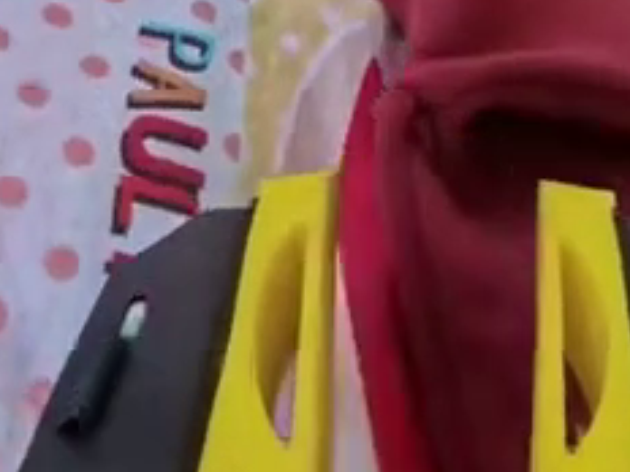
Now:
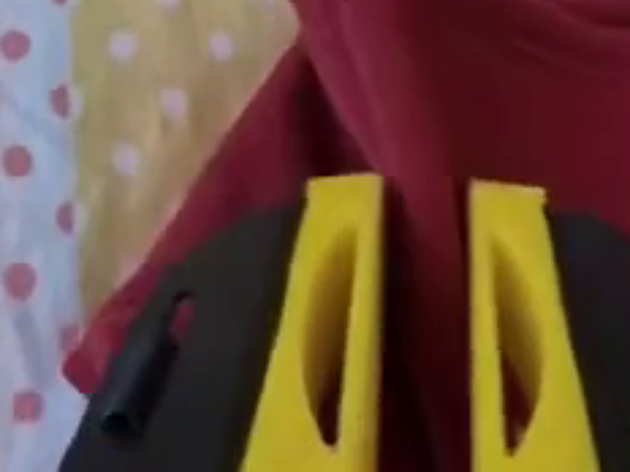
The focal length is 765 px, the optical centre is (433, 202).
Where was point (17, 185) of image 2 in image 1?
out of view
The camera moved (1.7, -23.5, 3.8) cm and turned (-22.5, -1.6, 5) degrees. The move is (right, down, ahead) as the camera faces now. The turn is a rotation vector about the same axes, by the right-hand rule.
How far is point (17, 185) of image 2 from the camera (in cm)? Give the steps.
In image 1: out of view, so can't triangulate
Estimated depth ≈ 19.8 cm
